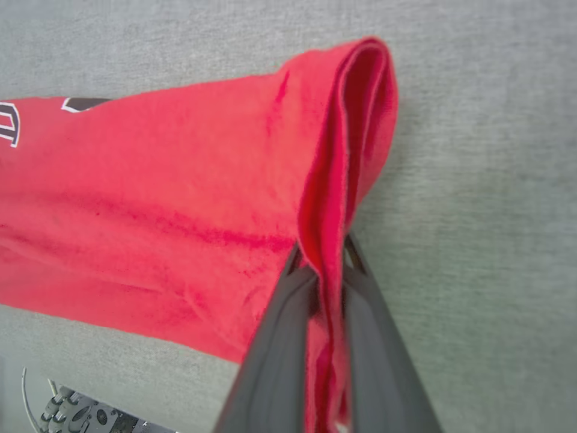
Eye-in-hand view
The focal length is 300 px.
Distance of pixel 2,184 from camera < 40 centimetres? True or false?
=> True
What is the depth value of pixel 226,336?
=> Approx. 15.0 centimetres
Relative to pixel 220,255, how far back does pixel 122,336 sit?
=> Approx. 3.9 centimetres
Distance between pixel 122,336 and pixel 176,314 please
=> Approx. 4.7 centimetres
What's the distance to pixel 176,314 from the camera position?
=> Approx. 16.9 centimetres
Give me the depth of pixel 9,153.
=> Approx. 21.3 centimetres
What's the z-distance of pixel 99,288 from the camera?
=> Approx. 19.2 centimetres
